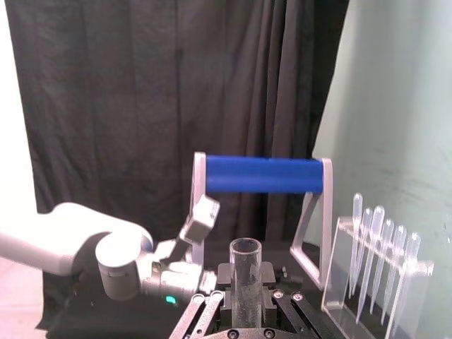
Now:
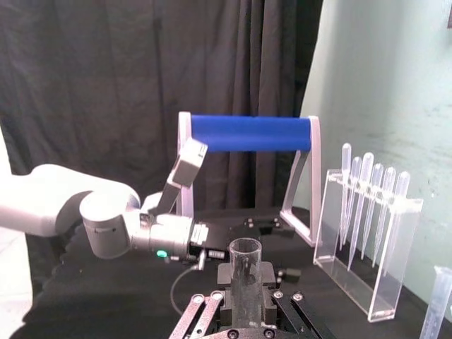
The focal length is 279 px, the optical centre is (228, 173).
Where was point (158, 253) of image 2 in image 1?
[167, 298]
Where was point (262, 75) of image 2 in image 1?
[278, 110]
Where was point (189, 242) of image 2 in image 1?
[198, 291]
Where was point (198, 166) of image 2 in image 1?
[210, 226]
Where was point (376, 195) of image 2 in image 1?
[386, 253]
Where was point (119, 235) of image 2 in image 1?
[130, 279]
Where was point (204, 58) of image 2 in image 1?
[222, 87]
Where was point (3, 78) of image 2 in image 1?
[34, 100]
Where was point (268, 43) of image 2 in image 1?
[285, 80]
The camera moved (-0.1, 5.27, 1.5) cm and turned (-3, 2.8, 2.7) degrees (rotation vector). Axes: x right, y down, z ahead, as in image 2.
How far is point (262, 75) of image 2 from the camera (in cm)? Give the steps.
Same point in image 1: (278, 110)
Lens distortion: small
With the camera's turn undone = (278, 110) rotated by (3, -2.8, -2.7) degrees = (261, 93)
Shift in y = 93 - 75 = 18 px
Pixels from centre = 93 - 173 = -80 px
Depth = (focal length * move down - pixels from centre * move ahead) / shift = (279 * 5.27 - (-80) * 1.5) / 18 = (1470.33 - (-120)) / 18 = 1590.33 / 18 = 88.4 cm
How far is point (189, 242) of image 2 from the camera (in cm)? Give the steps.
Same point in image 1: (198, 291)
Lens distortion: small
With the camera's turn undone = (198, 291) rotated by (3, -2.8, -2.7) degrees = (190, 276)
Shift in y = 276 - 242 = 34 px
Pixels from centre = 276 - 173 = 103 px
Depth = (focal length * move down - pixels from centre * move ahead) / shift = (279 * 5.27 - 103 * 1.5) / 34 = (1470.33 - 154.5) / 34 = 1315.83 / 34 = 38.7 cm
